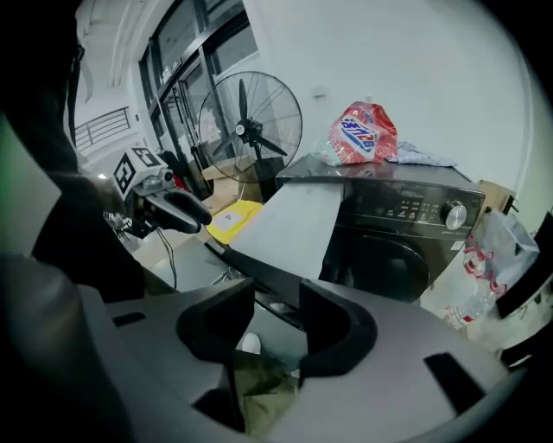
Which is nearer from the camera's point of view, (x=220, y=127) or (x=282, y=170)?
(x=282, y=170)

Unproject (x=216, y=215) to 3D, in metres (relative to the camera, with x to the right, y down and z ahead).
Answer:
(-0.433, -0.014, 0.900)

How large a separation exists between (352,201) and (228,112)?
1.834 m

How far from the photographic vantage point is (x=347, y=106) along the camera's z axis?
653mm

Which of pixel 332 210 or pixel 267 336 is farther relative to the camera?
pixel 267 336

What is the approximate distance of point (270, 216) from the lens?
29.5 centimetres

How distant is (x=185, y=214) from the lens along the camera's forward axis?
18.7 centimetres

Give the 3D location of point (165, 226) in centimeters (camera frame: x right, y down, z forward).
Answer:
(-18.6, 1.6, 18.2)

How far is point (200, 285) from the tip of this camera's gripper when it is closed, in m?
1.262

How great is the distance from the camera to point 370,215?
0.914ft

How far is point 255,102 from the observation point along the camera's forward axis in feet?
2.306

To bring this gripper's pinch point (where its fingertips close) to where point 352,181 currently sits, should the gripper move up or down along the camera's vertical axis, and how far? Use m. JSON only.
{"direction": "up", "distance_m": 0.134}

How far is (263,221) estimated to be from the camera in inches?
11.25

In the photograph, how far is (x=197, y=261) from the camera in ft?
4.087

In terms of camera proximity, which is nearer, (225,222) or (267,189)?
(225,222)

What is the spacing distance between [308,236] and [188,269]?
4.810 feet

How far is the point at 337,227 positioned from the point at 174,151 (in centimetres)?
342.7

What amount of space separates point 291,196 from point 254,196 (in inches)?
48.30

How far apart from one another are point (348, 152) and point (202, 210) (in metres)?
0.396

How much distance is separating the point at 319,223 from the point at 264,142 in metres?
0.772

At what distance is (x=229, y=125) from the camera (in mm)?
1449

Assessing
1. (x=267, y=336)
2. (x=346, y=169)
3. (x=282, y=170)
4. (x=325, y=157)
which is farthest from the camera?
(x=267, y=336)

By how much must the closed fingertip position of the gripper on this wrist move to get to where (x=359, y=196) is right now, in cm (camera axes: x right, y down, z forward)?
(20.1, -10.0, 16.9)

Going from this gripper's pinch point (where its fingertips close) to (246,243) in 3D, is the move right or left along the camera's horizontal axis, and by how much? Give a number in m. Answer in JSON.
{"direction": "left", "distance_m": 0.050}

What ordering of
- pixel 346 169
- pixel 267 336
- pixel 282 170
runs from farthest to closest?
pixel 267 336, pixel 282 170, pixel 346 169

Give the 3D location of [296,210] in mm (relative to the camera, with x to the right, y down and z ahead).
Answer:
(47, -14, 294)

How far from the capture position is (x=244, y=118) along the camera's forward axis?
728 millimetres
